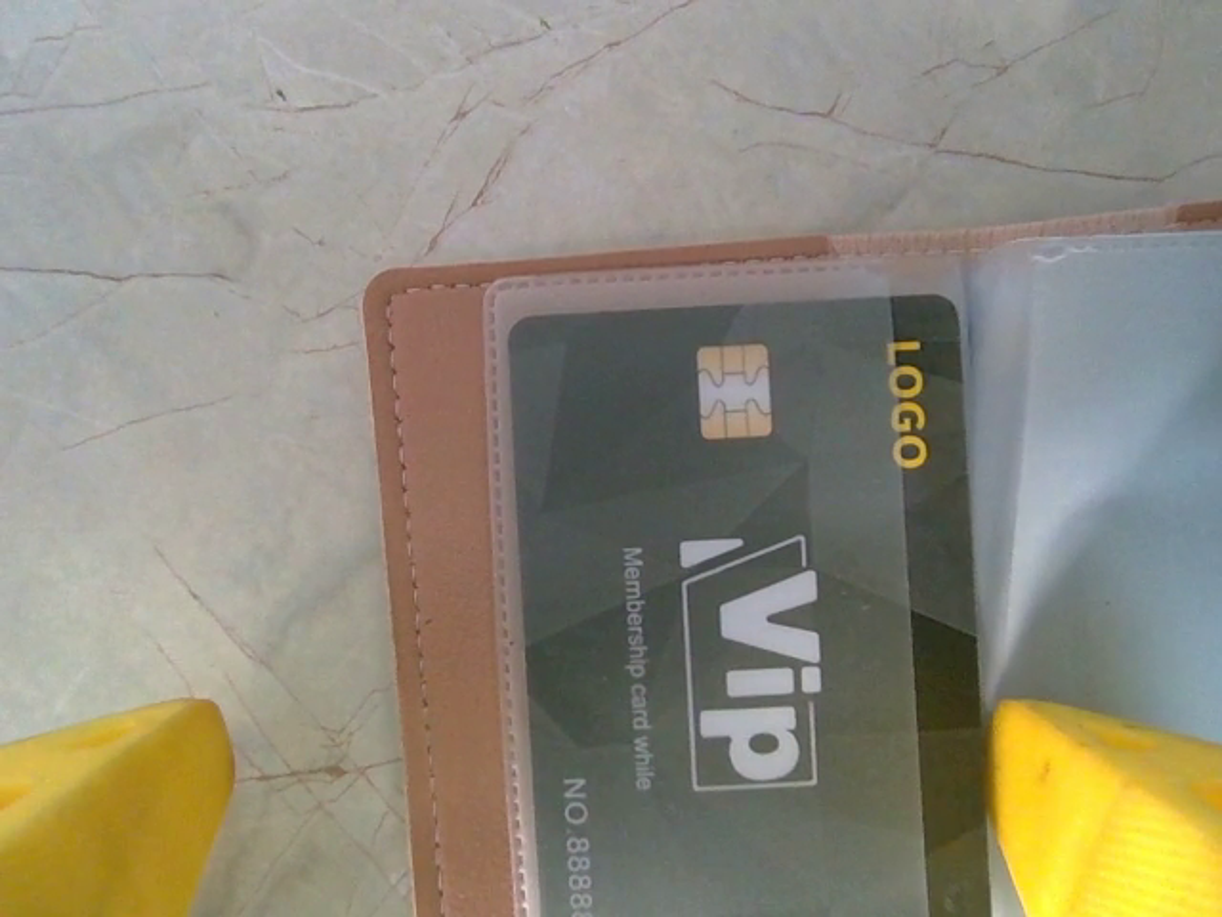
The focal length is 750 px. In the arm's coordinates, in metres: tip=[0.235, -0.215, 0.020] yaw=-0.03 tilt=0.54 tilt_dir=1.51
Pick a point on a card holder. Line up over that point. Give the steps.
Card holder: pixel (422, 310)
Going straight down, the gripper lands at: (606, 744)
Gap right in the image ≈ -0.025 m
Gap up in the image ≈ 0.055 m
Image right, in the arm's axes = (cos(yaw), sin(yaw)) = (cos(-0.03), sin(-0.03)) = (1.000, -0.030)
Image up, in the arm's axes = (-sin(yaw), cos(yaw)) = (0.030, 1.000)
Move = gap right × image right + gap up × image up = -0.025 × (1.000, -0.030) + 0.055 × (0.030, 1.000) = (-0.023, 0.056) m
Goal = tip + move = (0.235, -0.215) + (-0.023, 0.056) = (0.212, -0.159) m
Distance to move = √((-0.023)² + 0.056²) = 0.061 m
Lined up already (within 0.02 m)? 0.061 ≥ 0.02, so no
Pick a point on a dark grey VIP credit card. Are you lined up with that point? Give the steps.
Dark grey VIP credit card: pixel (753, 726)
Going straight down, the gripper lands at: (606, 744)
Gap right in the image ≈ 0.017 m
Gap up in the image ≈ 0.003 m
Image right, in the arm's axes = (cos(yaw), sin(yaw)) = (cos(-0.03), sin(-0.03)) = (1.000, -0.030)
Image up, in the arm's axes = (-sin(yaw), cos(yaw)) = (0.030, 1.000)
Move = gap right × image right + gap up × image up = 0.017 × (1.000, -0.030) + 0.003 × (0.030, 1.000) = (0.017, 0.002) m
Goal = tip + move = (0.235, -0.215) + (0.017, 0.002) = (0.252, -0.213) m
Distance to move = √(0.017² + 0.002²) = 0.017 m
Lined up (within 0.02 m)? 0.017 < 0.02, so yes
